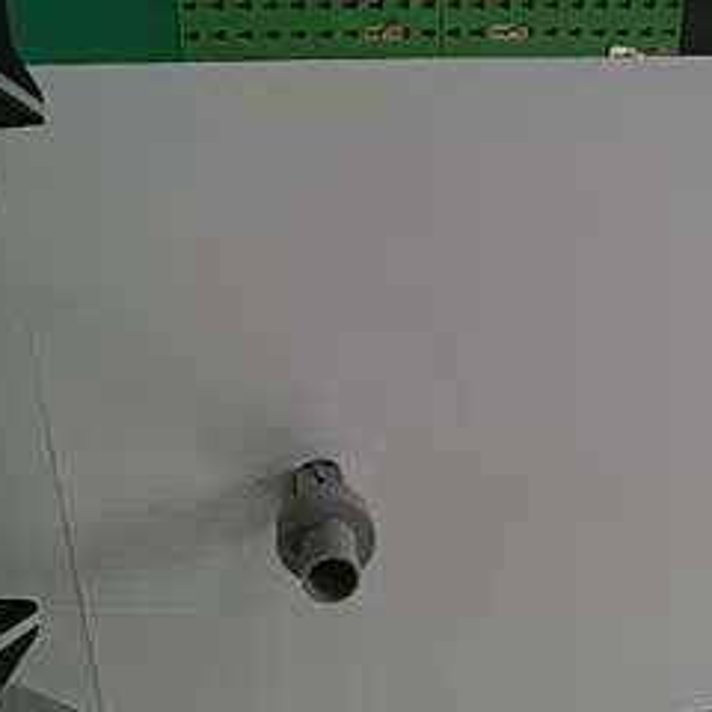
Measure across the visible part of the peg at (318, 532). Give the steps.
Physical span: about 6.5 cm
Edges: (277, 532), (375, 532)
Span in pixels = 375 - 277 = 98 px
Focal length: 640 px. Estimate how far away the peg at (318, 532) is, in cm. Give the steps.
Depth = focal length * physical span / span in pixels = 640 * 6.5 / 98 = 42.4 cm
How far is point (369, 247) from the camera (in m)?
0.452
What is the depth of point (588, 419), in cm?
51.3
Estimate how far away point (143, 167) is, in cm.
41.9
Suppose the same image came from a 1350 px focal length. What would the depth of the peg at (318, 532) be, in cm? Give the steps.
Depth = focal length * physical span / span in pixels = 1350 * 6.5 / 98 = 89.5 cm
